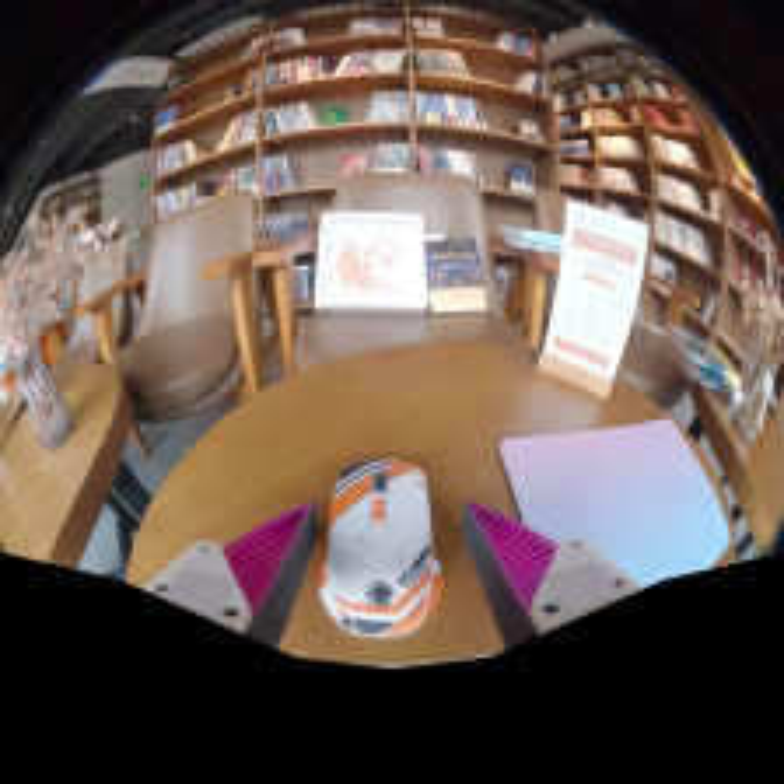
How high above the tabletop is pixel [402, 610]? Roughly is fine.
It's 3 centimetres up.
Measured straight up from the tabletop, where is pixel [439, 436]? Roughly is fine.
Its height is 0 centimetres.
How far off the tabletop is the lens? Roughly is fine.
The camera is at 19 centimetres.
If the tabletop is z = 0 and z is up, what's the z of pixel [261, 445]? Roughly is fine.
Its height is 0 centimetres.
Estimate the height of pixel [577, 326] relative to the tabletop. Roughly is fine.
Its height is 6 centimetres.
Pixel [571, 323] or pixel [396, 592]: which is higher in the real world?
It's pixel [571, 323].
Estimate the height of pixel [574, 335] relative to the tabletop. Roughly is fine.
It's 5 centimetres up.
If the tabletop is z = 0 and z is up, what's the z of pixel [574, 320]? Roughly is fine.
Its height is 7 centimetres.
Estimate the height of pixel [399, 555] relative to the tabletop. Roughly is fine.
Its height is 4 centimetres.
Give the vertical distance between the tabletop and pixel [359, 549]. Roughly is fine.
Its height is 4 centimetres.
